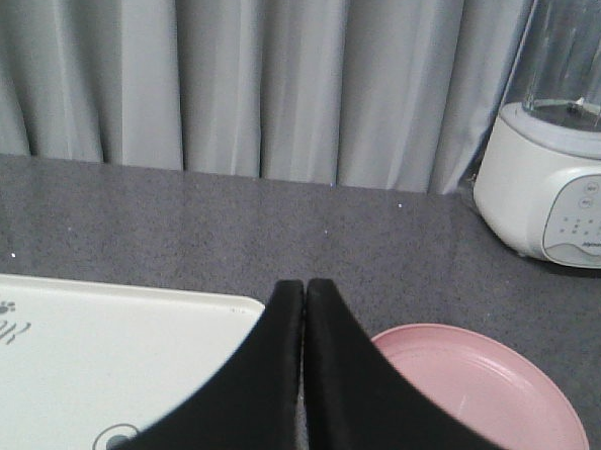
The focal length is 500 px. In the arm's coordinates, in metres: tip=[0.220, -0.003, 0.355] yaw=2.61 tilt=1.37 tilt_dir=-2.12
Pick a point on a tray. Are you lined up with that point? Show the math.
Tray: at (84, 358)
Where the gripper would land, going straight down: below the image
Gap right in the image: about -0.169 m
Gap up in the image: about 0.223 m
Image right, in the arm's axes = (cos(yaw), sin(yaw)) = (cos(2.61), sin(2.61)) = (-0.862, 0.507)
Image up, in the arm's axes = (-sin(yaw), cos(yaw)) = (-0.507, -0.862)
Move = gap right * image right + gap up * image up = -0.169 * (-0.862, 0.507) + 0.223 * (-0.507, -0.862) = (0.033, -0.278) m
Target = tip + move = (0.220, -0.003) + (0.033, -0.278) = (0.253, -0.281) m
Length of the move = sqrt(0.033^2 + (-0.278)^2) = 0.280 m
Lined up (within 0.02 m)? 0.280 >= 0.02, so no
